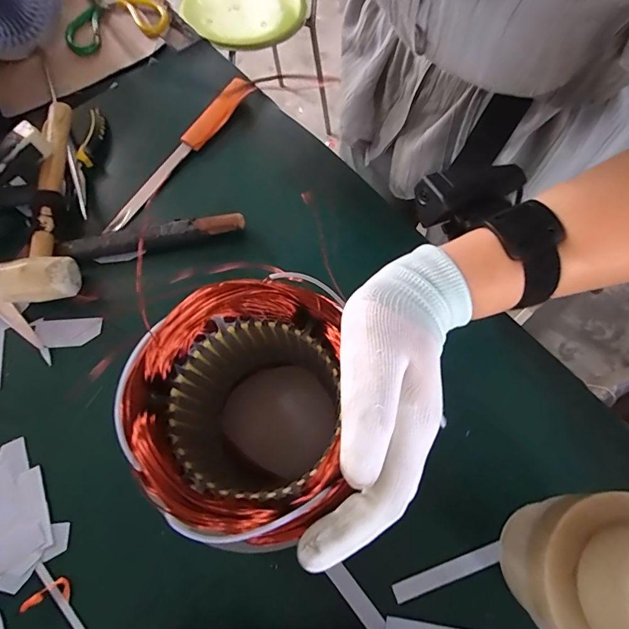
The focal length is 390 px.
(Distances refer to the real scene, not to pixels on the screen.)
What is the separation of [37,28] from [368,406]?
74.0 cm

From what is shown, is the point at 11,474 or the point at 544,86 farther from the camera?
the point at 11,474

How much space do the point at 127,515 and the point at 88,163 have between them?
1.319ft

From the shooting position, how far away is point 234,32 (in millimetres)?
1102

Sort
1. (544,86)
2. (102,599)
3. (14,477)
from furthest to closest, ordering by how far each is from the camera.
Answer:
(14,477) > (102,599) > (544,86)

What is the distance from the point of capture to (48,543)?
34.3 cm

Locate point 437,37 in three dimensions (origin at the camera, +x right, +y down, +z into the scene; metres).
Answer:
(0.079, -0.178, 0.254)

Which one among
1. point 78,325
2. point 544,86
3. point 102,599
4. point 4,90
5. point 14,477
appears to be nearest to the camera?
point 544,86

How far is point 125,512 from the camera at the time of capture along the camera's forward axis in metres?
0.358

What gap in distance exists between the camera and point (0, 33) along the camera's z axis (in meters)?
0.548

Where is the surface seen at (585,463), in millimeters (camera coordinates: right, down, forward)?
(237, 130, 344)

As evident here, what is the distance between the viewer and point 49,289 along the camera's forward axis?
398 mm

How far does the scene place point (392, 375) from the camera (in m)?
0.190

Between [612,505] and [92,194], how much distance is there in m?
0.586

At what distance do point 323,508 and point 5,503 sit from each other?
33.2 centimetres

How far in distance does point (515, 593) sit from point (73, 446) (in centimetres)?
40.5

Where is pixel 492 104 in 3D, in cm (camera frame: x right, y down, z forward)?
(14.9, -17.5, 32.9)

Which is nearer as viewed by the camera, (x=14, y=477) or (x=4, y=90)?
(x=14, y=477)

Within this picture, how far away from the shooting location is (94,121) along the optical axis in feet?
1.633

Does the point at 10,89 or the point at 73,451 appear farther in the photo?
the point at 10,89

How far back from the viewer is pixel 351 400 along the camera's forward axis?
0.190 metres

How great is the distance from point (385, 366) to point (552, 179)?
1.017 feet

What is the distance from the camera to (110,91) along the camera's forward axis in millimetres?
544
